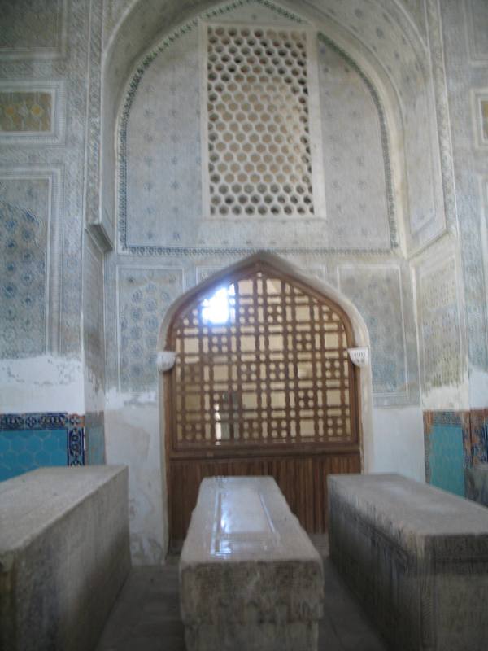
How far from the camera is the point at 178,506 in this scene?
5.46 meters

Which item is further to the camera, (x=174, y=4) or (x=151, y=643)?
(x=174, y=4)

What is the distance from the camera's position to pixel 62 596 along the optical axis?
84.8 inches

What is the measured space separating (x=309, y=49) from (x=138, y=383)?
143 inches

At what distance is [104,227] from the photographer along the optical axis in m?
4.89

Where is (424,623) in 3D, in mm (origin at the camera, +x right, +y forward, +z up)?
(633, 2133, -1043)

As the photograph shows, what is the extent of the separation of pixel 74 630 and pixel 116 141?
14.4ft

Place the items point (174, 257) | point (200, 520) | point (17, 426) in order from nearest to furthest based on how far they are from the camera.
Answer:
point (200, 520)
point (17, 426)
point (174, 257)

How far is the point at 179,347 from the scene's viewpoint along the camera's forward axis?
18.5ft

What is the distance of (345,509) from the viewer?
10.5 feet

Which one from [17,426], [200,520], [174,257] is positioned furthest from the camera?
[174,257]

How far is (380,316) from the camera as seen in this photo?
5543mm

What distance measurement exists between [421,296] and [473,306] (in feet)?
2.49

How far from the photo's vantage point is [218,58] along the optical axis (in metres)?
5.90

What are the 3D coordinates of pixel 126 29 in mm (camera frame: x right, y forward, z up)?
(-1018, 5277, 2560)

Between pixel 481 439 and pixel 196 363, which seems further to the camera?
pixel 196 363

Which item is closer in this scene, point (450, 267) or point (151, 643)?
point (151, 643)

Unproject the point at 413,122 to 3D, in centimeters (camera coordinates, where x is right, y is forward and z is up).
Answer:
(154, 553, 184)

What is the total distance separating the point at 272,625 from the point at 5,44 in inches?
195

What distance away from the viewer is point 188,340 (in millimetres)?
5766

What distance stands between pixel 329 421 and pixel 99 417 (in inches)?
83.5

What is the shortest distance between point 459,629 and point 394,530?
15.7 inches

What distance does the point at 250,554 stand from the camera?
2.04 metres
